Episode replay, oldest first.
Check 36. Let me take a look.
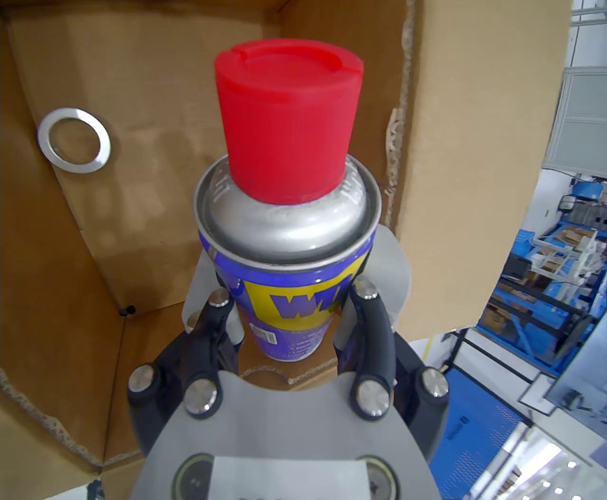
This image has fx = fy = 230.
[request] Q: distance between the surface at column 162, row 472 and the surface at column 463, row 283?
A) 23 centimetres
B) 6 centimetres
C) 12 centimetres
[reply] A
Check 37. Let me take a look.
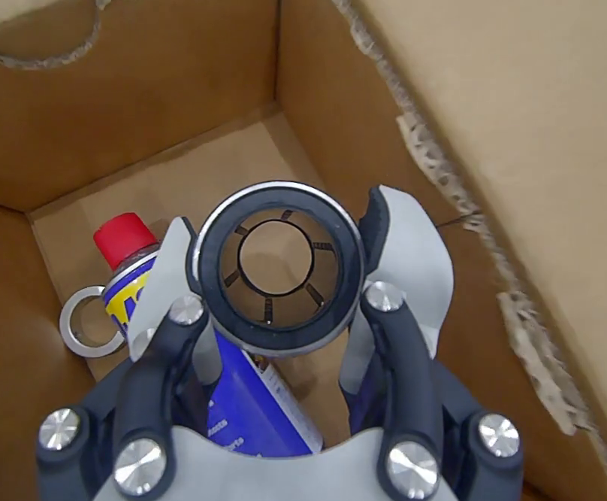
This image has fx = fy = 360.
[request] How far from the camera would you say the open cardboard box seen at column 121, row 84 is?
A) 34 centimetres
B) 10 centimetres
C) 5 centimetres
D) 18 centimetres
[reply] D
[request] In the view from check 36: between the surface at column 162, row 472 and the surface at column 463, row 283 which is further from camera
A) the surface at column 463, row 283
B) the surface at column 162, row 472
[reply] A
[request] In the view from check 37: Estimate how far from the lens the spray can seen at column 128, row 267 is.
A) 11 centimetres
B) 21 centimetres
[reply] B
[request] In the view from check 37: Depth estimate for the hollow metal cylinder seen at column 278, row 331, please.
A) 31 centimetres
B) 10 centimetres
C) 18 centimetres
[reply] B
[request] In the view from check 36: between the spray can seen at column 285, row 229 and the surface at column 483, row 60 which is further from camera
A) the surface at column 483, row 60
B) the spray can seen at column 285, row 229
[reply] A
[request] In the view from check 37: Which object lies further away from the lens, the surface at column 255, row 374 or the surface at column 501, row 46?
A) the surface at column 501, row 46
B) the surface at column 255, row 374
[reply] B
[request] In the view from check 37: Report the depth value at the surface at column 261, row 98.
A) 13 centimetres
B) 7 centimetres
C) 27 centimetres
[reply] C
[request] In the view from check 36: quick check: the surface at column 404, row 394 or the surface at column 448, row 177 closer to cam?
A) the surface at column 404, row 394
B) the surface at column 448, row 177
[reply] A
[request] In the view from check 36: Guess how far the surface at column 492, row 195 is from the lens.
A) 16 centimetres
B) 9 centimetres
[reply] A
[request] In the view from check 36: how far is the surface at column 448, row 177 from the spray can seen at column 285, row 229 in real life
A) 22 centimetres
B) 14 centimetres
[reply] B
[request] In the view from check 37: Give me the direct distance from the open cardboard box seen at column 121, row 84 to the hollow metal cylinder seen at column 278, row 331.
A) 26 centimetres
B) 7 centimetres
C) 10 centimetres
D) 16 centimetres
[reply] D
